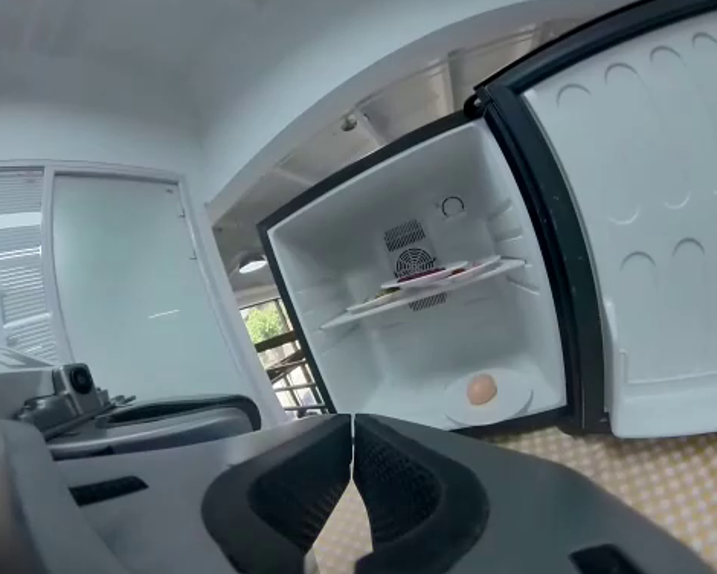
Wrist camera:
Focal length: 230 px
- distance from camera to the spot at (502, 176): 10.1 in.
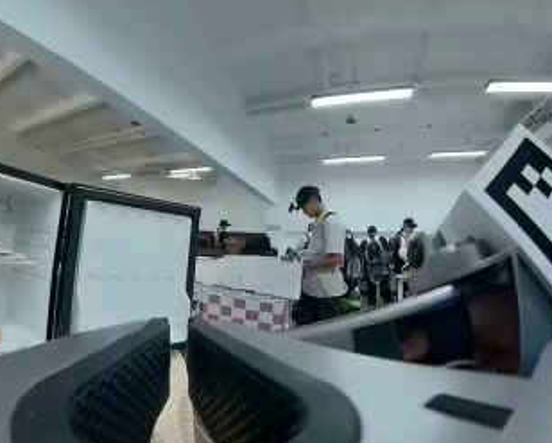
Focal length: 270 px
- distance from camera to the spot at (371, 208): 245.6 in.
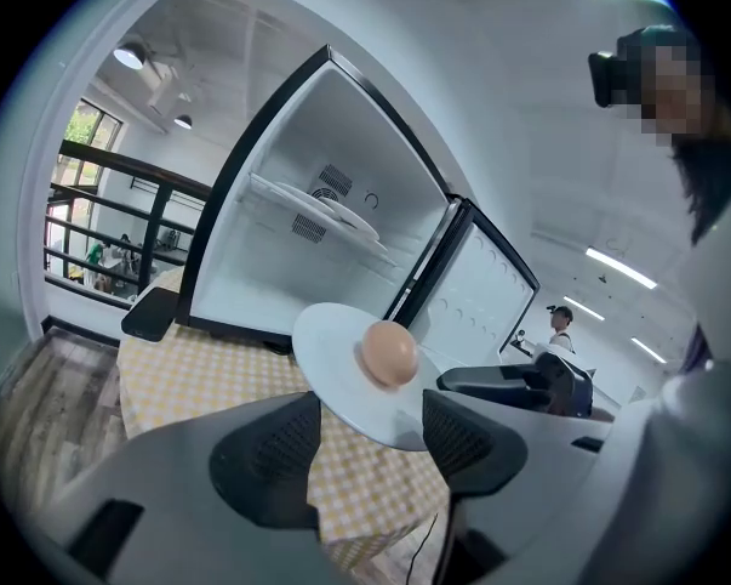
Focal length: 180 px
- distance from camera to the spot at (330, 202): 12.4 in.
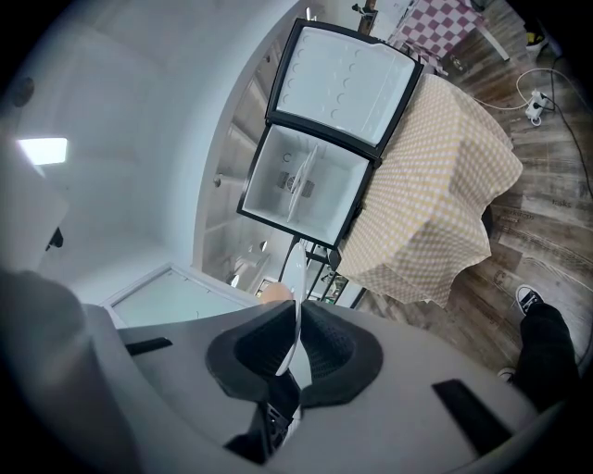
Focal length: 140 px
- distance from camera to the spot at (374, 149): 16.8 in.
